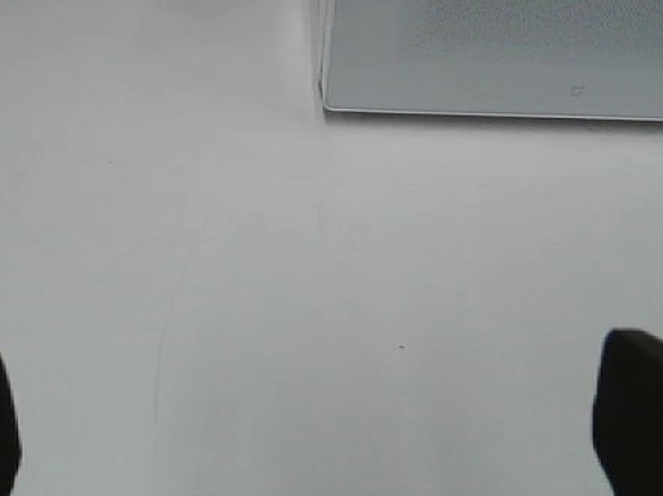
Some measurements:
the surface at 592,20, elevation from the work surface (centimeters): 9.5
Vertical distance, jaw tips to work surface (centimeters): 25.0
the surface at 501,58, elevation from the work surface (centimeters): 6.4
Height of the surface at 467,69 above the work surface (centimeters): 5.4
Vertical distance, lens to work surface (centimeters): 36.3
